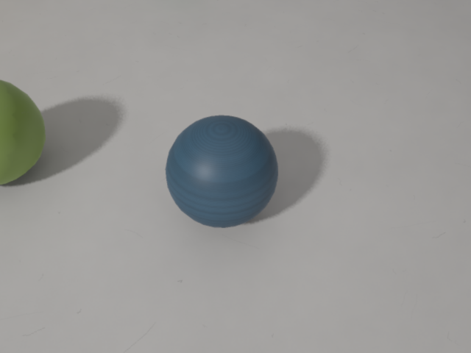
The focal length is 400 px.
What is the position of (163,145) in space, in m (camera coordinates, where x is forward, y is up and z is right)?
(0.258, 0.020, -0.046)

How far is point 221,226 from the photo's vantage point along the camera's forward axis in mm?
197

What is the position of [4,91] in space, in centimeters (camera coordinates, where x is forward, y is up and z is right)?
(20.9, 4.4, -12.0)

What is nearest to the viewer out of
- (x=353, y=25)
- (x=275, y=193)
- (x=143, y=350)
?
(x=143, y=350)

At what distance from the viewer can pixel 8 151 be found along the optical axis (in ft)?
0.673

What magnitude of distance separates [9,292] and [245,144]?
130mm

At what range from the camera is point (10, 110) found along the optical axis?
20.5cm

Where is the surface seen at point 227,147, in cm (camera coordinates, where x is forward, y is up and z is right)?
(17.8, 1.3, -0.3)

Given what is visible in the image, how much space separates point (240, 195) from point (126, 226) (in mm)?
72

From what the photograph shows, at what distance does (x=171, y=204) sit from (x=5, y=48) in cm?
23.0

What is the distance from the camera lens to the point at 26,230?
0.212 meters

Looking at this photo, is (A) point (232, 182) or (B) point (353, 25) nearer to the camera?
(A) point (232, 182)

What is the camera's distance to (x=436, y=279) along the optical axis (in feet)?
0.644

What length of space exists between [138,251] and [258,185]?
72 mm

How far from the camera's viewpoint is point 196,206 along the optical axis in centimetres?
18.4

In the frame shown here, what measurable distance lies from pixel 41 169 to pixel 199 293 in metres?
0.128

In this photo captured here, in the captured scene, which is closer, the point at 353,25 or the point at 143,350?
the point at 143,350

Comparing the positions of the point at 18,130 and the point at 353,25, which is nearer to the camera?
the point at 18,130

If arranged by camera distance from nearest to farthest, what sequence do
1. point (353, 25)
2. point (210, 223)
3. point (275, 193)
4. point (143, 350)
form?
point (143, 350) < point (210, 223) < point (275, 193) < point (353, 25)

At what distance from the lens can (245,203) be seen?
18.3 centimetres

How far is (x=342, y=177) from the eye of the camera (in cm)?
24.2

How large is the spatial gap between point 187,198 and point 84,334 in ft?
0.242

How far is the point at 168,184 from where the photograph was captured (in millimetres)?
196
